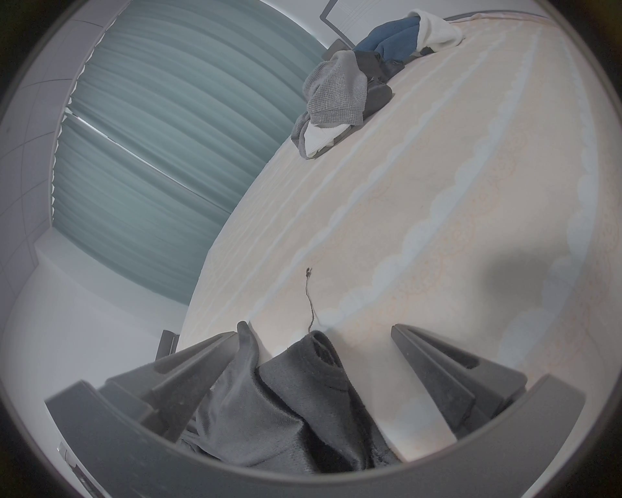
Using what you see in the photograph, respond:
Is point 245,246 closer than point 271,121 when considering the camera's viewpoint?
Yes

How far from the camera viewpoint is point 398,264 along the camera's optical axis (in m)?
0.096

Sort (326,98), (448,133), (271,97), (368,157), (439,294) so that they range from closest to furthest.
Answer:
(439,294) < (448,133) < (368,157) < (326,98) < (271,97)

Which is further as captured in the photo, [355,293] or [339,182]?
[339,182]

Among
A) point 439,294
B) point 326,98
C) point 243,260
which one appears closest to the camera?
point 439,294

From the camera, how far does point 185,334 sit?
23.71 inches

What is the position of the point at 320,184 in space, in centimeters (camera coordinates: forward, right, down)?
(22.9, 1.4, -9.1)

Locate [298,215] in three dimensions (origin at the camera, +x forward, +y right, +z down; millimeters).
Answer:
(233, -17, -47)

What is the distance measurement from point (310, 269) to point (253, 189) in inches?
32.48

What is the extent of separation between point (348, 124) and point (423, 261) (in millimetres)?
238

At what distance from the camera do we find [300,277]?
6.37 inches

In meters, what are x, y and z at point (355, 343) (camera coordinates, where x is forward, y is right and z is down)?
(0.092, 0.027, 0.057)

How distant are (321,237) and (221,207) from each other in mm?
1601

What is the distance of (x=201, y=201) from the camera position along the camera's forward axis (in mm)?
1377

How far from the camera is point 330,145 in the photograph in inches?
10.73

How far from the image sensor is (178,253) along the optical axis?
1595 mm

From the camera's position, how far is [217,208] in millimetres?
1462

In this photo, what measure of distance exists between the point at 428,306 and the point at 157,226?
2095mm

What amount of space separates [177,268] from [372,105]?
2321 mm

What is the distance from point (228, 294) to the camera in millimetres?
317

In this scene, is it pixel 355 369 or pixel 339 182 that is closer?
pixel 355 369

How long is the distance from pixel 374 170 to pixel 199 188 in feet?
5.372

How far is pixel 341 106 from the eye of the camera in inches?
7.81
